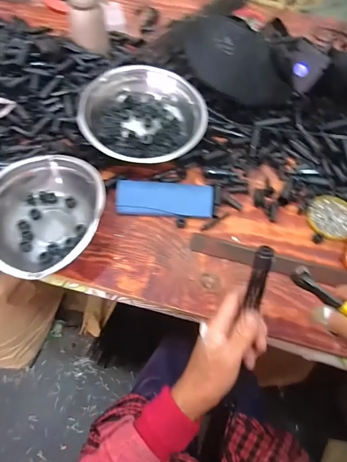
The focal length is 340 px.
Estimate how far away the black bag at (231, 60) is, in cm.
67.7
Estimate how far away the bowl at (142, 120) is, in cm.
62.3
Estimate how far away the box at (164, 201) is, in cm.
58.9
